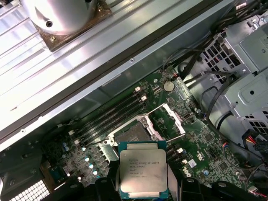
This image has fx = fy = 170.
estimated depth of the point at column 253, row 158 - 11.8 in
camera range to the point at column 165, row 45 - 7.3 in
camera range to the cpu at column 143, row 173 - 5.9 in
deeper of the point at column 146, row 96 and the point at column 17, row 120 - The point at column 146, row 96
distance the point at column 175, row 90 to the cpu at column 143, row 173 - 8.2 in
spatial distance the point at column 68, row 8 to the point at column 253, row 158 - 17.1 in
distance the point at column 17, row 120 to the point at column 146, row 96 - 8.3 in
